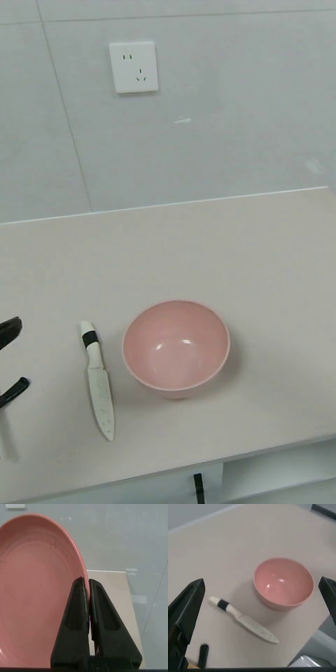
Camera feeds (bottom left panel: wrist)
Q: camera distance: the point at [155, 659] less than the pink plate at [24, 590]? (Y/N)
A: N
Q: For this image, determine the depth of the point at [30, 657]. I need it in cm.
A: around 16.7 centimeters
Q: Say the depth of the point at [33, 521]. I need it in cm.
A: around 15.5 centimeters
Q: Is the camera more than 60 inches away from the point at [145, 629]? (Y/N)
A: N
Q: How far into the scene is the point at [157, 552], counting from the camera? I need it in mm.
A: around 634 millimeters
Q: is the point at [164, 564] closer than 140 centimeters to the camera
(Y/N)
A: Y
